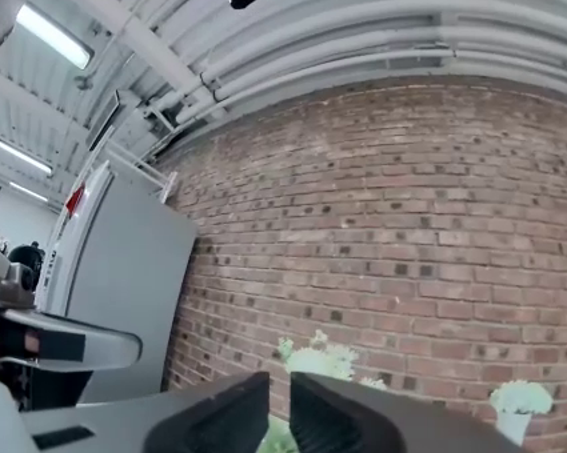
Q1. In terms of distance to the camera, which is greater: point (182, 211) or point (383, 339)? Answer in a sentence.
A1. Point (182, 211) is farther.

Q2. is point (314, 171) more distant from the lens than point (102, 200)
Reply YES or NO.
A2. YES.

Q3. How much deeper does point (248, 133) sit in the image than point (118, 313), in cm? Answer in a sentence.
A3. That's about 76.3 cm.

